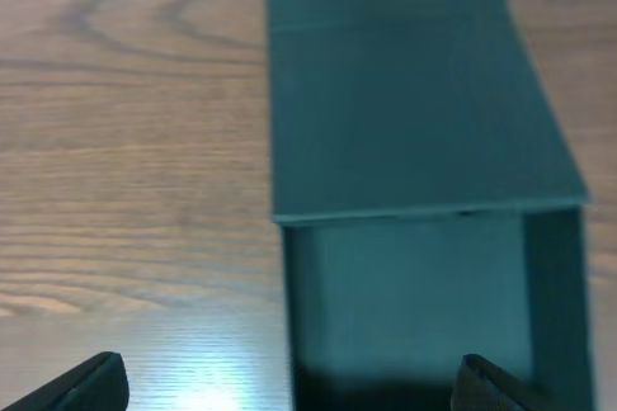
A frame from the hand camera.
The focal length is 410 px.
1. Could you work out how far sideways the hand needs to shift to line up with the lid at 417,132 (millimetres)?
90 right
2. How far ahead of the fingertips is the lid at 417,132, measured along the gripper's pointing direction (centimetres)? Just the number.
21.2
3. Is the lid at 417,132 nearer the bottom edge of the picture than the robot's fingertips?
no
